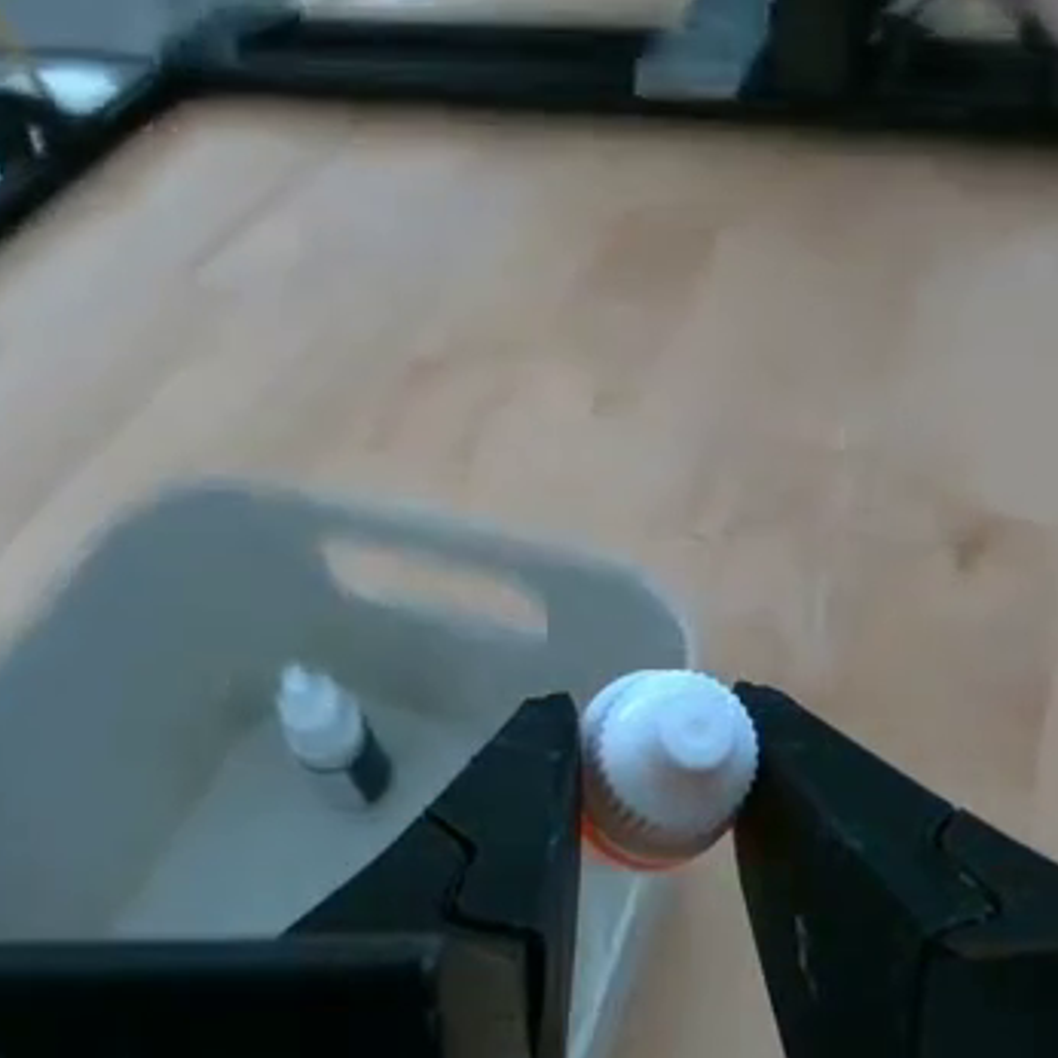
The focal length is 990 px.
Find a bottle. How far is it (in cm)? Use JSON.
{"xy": [658, 762], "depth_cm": 8.3}
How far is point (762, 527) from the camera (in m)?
0.302
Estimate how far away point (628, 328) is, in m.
0.376
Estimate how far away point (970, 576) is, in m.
0.279
